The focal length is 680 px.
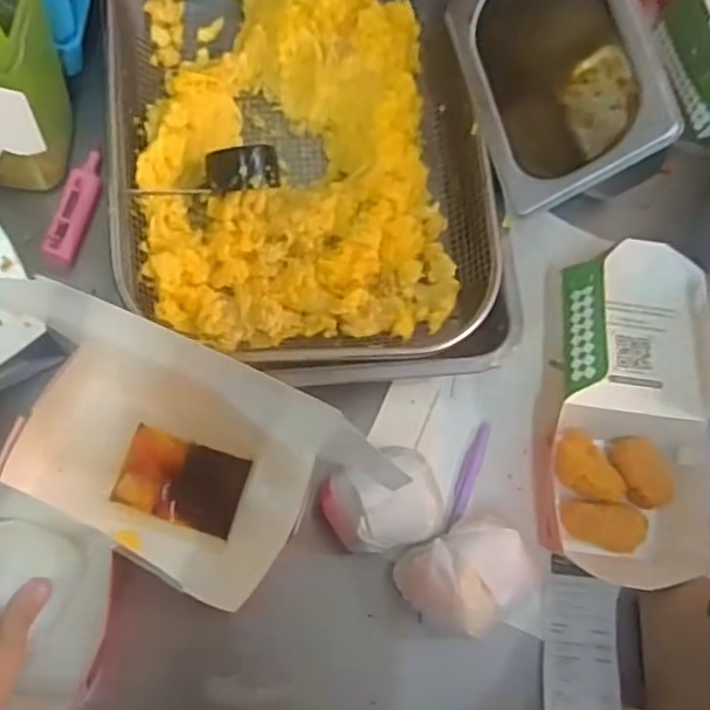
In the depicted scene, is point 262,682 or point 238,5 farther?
point 238,5

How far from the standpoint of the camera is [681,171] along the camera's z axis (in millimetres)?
664

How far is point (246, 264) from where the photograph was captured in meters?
0.528

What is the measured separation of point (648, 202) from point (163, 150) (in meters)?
0.417

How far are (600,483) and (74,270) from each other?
43.0 cm

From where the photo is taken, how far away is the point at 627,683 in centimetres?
48.6

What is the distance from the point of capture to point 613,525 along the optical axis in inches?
20.29

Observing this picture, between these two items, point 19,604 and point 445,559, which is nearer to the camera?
point 19,604

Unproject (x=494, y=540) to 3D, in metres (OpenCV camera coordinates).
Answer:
(0.092, 0.131, 0.460)

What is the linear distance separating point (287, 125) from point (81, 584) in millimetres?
399

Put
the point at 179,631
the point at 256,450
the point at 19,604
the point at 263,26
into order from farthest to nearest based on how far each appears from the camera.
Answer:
1. the point at 263,26
2. the point at 256,450
3. the point at 179,631
4. the point at 19,604

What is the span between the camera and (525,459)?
535 millimetres

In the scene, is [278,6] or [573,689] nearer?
[573,689]

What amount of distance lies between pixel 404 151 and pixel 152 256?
213 mm

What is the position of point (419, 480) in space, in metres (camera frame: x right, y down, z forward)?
(0.041, 0.090, 0.464)

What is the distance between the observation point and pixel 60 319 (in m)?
0.441

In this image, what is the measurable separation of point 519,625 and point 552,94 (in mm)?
437

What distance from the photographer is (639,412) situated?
1.813ft

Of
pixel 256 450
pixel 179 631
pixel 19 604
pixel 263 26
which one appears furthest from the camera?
pixel 263 26

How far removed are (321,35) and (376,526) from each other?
379mm

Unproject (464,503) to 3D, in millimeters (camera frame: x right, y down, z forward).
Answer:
(80, 117, 513)

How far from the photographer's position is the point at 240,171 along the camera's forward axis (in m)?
0.509

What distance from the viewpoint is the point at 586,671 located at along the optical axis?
486 mm
